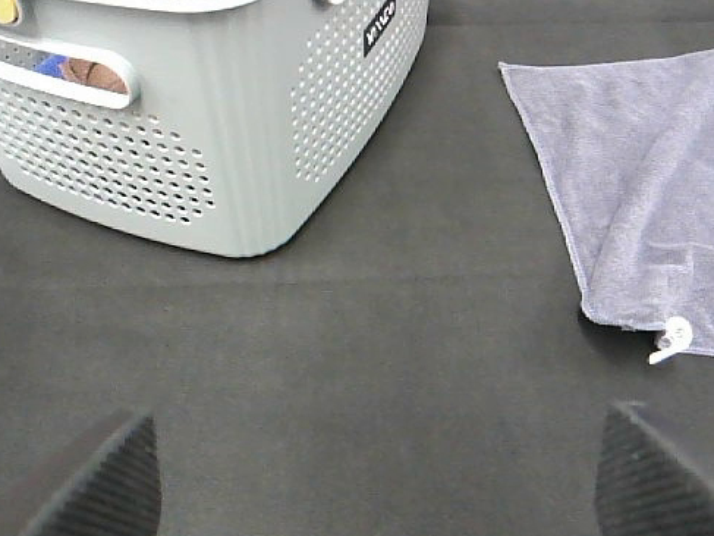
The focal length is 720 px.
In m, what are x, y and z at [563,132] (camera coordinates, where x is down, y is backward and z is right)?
(-0.109, -0.581, 0.167)

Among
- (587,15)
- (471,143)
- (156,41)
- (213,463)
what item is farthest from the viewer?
(587,15)

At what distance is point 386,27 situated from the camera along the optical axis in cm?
51.2

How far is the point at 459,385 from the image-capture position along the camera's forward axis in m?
0.423

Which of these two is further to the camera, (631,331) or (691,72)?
(691,72)

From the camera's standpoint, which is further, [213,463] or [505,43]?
[505,43]

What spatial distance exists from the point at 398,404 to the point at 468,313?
8.1cm

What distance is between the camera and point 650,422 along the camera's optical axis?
0.108 metres

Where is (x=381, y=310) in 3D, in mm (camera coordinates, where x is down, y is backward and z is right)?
(27, -461, 16)

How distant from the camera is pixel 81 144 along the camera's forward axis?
1.430 feet

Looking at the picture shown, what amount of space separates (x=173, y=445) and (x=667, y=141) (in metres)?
0.430

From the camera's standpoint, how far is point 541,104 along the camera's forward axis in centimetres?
60.7

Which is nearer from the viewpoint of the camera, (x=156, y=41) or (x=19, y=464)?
(x=156, y=41)

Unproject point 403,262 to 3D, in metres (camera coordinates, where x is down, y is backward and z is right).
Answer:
(-0.004, -0.489, 0.032)

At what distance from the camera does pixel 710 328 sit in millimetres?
447

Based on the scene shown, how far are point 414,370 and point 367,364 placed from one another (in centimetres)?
2.8

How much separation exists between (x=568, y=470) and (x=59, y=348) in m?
0.303

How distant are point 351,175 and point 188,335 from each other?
0.179 meters

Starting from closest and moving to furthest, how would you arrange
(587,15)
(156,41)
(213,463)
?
(156,41)
(213,463)
(587,15)

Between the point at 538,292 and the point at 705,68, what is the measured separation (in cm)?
31.5

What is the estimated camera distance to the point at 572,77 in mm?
632

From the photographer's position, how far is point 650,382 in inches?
16.67

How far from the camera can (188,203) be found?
446 millimetres
